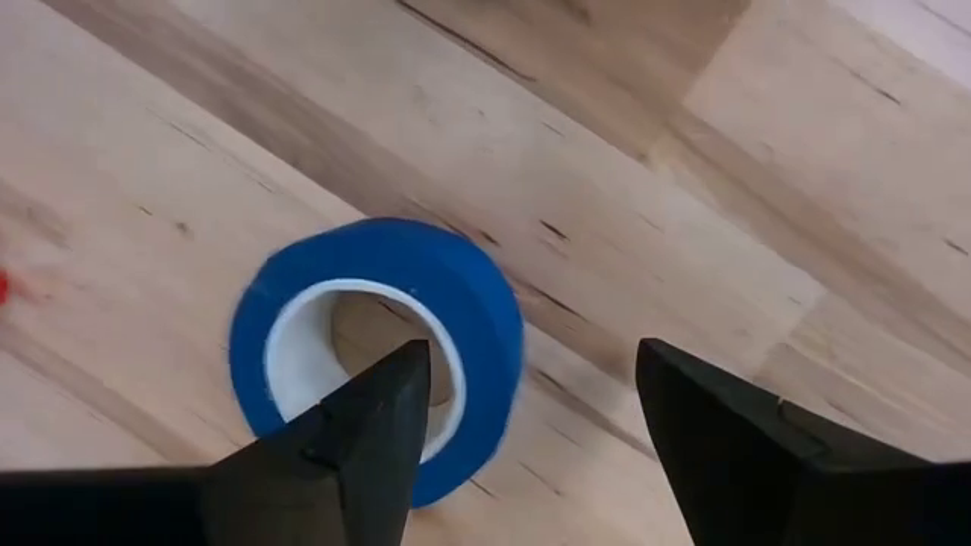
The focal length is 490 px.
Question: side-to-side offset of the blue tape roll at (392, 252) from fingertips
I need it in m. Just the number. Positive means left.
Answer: +0.031

